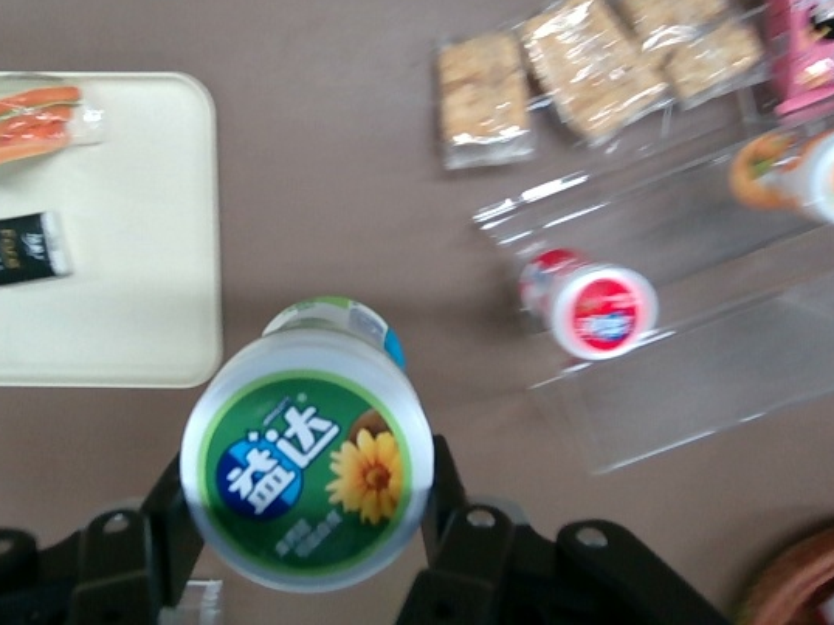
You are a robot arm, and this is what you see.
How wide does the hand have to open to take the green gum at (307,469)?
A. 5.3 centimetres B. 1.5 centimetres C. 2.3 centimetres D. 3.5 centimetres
A. 5.3 centimetres
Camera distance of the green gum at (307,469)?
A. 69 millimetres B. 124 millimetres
B. 124 millimetres
